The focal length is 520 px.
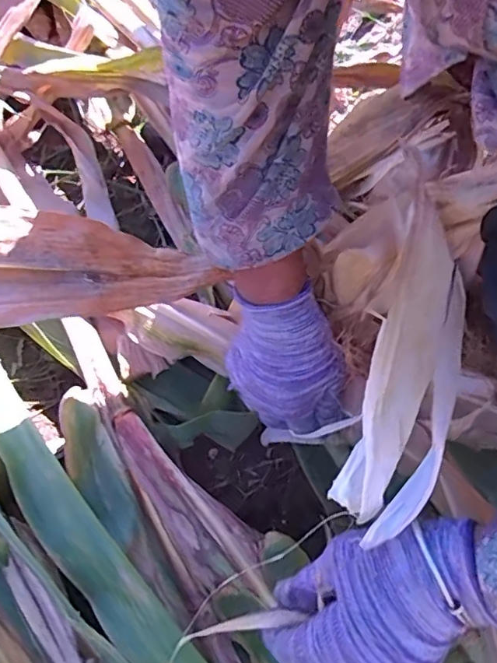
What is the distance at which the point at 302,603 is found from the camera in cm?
33.7

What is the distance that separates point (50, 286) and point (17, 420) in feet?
0.888

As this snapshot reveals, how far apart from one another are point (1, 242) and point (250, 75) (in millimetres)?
182

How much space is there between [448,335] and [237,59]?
0.673 feet

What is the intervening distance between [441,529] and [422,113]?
32.0cm

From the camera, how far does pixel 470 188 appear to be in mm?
326

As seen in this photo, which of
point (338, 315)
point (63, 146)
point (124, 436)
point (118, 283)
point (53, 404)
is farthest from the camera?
point (63, 146)

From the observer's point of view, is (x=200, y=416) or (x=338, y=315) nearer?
(x=338, y=315)

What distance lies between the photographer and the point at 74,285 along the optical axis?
0.343 metres

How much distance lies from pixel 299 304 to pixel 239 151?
4.51 inches

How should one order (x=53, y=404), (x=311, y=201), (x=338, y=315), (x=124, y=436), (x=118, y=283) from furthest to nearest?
(x=53, y=404)
(x=124, y=436)
(x=338, y=315)
(x=118, y=283)
(x=311, y=201)

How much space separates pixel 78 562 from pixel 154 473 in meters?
0.091

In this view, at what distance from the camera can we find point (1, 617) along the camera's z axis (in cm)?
41.3

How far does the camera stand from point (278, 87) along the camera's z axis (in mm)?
275

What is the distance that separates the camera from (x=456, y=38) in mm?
262

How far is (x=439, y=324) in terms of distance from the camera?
33.4 centimetres

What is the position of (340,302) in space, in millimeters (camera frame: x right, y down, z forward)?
(69, -22, 398)

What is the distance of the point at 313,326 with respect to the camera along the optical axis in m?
0.369

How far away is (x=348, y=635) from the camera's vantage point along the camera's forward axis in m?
0.294

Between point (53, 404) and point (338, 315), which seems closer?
point (338, 315)

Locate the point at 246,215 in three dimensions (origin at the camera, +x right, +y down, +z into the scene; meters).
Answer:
(-0.001, -0.070, 0.317)

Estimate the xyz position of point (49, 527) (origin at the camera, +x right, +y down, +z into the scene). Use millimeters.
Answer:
(-164, 161, 428)

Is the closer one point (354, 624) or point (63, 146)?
point (354, 624)
